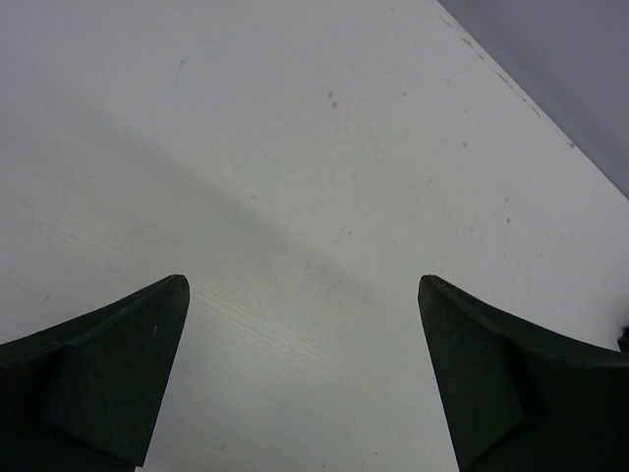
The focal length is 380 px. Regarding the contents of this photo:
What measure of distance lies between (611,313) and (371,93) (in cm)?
47.3

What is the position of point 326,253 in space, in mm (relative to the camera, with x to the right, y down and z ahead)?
(5, 12, 341)

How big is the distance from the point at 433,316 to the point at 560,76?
541 mm

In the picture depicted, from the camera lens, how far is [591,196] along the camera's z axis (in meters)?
0.575

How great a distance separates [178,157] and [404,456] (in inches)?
12.65

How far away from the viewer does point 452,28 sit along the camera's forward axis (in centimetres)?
49.1

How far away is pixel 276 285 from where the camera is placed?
31.2 cm

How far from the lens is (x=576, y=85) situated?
1.705 ft

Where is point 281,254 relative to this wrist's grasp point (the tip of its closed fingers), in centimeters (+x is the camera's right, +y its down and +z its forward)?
(-2.5, -1.2, 17.2)

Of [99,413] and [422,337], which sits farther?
[422,337]

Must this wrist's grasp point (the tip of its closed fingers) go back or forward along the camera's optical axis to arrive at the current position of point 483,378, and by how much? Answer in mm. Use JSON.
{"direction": "back", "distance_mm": 55}

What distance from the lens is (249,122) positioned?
329mm

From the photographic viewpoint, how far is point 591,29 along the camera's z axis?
1.512 feet

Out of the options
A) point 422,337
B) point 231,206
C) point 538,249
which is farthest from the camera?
point 538,249

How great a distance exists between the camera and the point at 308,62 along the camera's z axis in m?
0.371

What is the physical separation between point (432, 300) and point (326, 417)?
22.0cm

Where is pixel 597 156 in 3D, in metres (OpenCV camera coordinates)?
(0.432, -0.128, 0.592)

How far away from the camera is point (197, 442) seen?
26.4 cm

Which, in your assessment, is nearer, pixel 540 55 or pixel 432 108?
pixel 432 108

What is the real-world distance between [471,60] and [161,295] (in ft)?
1.681

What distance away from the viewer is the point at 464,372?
0.106 metres

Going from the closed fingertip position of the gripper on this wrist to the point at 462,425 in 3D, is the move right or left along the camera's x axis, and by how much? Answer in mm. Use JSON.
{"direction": "right", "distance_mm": 48}

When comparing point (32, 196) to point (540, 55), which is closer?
point (32, 196)

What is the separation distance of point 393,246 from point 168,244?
0.681ft

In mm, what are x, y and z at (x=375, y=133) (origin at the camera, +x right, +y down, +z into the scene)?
(57, -109, 395)

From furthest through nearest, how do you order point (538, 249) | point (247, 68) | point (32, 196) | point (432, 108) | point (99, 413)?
1. point (538, 249)
2. point (432, 108)
3. point (247, 68)
4. point (32, 196)
5. point (99, 413)

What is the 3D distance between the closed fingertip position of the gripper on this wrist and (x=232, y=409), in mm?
174
